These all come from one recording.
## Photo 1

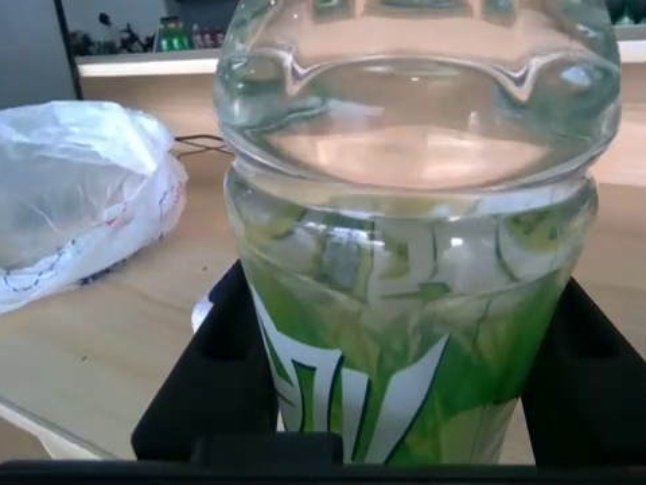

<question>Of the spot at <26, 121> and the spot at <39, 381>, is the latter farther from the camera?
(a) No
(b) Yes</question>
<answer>a</answer>
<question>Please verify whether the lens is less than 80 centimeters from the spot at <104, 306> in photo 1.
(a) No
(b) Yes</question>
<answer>b</answer>
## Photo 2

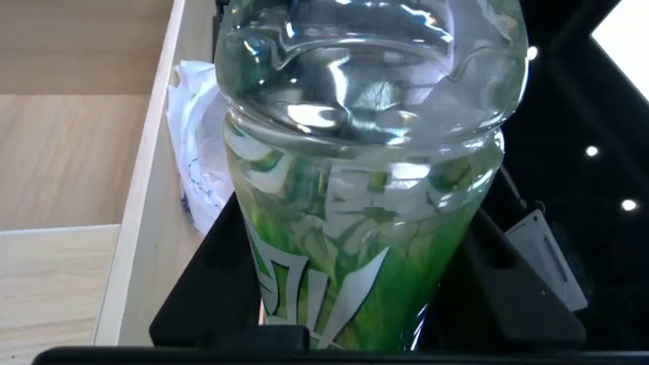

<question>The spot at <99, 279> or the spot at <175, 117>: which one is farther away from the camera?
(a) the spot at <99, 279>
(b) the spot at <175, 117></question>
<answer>b</answer>
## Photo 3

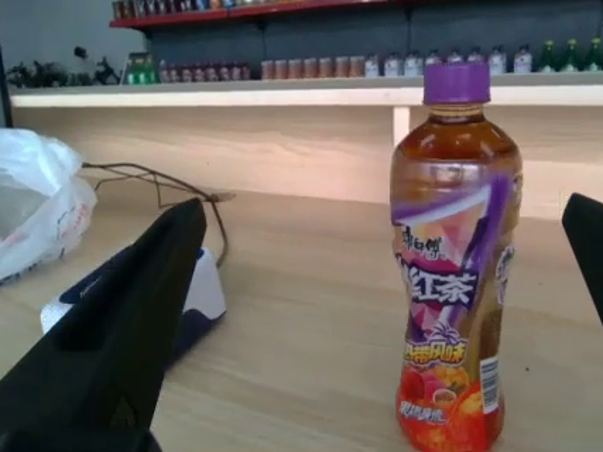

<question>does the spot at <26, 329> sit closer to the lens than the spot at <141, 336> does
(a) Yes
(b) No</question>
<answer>b</answer>
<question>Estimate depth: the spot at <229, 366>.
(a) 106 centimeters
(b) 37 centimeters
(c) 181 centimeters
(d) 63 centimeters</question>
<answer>b</answer>
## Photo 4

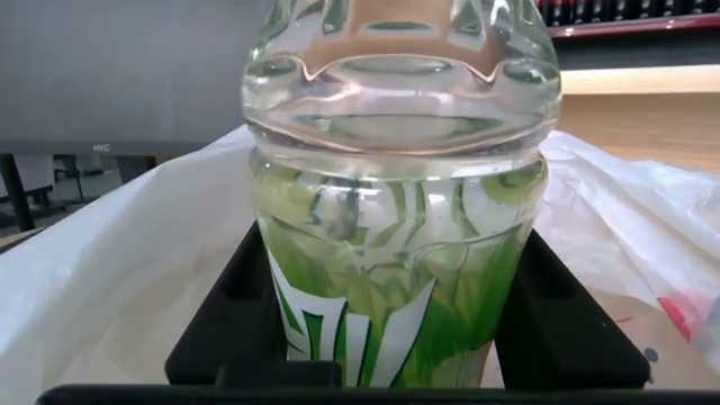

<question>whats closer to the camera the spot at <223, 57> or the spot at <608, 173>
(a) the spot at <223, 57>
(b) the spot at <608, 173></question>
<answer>b</answer>
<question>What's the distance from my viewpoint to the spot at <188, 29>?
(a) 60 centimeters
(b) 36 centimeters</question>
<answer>b</answer>
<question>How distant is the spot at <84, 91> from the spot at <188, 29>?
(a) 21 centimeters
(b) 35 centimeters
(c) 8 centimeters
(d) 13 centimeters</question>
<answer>d</answer>
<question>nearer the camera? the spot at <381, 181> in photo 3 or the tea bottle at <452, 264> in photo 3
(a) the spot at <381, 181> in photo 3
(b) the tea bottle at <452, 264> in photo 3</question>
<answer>b</answer>
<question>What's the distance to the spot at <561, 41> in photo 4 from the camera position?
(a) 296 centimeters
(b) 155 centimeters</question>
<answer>b</answer>
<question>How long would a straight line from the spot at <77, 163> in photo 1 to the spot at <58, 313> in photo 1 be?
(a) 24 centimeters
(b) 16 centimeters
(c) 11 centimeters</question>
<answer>a</answer>
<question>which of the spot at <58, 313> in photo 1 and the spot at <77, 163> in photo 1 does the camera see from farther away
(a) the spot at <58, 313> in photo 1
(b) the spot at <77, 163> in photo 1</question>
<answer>b</answer>
